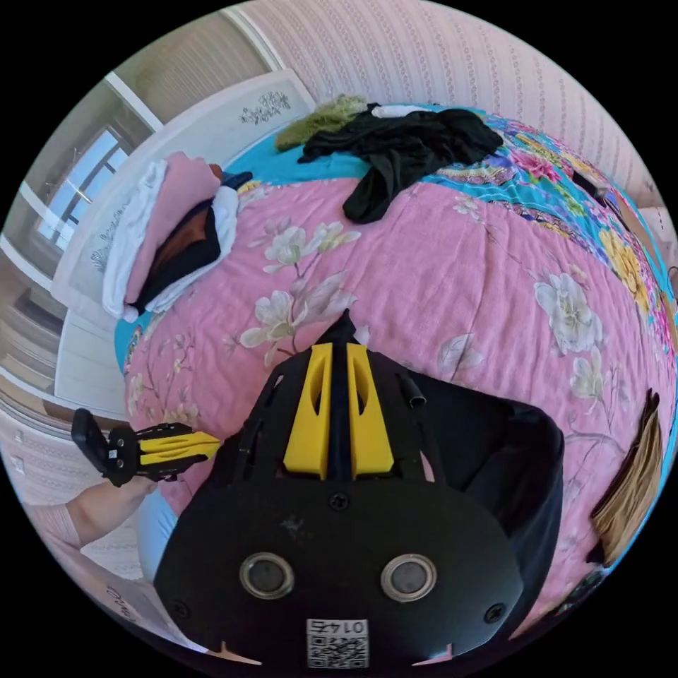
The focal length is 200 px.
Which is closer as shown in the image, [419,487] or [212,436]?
[419,487]

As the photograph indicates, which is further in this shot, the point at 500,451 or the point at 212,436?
the point at 212,436

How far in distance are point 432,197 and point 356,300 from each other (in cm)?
18.9

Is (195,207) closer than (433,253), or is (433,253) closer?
(433,253)

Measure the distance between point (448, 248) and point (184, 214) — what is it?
14.92 inches

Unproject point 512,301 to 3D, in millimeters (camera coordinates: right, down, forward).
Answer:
(160, -43, 140)

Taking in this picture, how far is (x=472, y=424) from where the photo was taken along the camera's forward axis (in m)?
0.13

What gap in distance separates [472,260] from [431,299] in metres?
0.07

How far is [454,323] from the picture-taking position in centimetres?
15.6

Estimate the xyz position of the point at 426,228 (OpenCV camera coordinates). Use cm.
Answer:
(9.8, -13.6, 19.2)

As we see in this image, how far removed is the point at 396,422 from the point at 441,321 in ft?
0.40

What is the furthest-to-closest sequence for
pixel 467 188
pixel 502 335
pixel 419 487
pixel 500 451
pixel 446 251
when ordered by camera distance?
1. pixel 467 188
2. pixel 446 251
3. pixel 502 335
4. pixel 500 451
5. pixel 419 487

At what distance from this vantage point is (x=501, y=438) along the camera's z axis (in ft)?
0.38

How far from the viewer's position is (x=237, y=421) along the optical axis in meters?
0.20

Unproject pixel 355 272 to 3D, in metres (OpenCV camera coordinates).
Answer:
(0.016, -0.080, 0.204)

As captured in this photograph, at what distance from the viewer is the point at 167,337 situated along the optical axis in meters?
0.29

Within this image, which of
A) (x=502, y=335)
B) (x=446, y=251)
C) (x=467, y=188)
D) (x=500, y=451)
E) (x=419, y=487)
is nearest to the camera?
(x=419, y=487)

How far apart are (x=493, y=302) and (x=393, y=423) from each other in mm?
157

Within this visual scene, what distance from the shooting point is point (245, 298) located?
9.76 inches

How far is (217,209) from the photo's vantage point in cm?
28.1

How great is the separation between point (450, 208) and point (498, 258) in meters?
0.09

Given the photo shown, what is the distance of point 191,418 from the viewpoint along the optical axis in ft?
0.71

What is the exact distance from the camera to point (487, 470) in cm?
11.2
